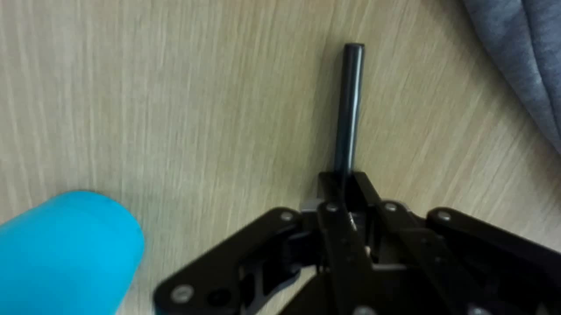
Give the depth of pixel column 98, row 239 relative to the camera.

About 0.149 m.

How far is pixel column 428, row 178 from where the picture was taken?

About 0.164 m.

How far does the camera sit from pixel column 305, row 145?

About 0.159 m.

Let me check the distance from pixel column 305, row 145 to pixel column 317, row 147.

About 0.006 m.

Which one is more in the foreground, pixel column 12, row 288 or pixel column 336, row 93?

Pixel column 12, row 288.

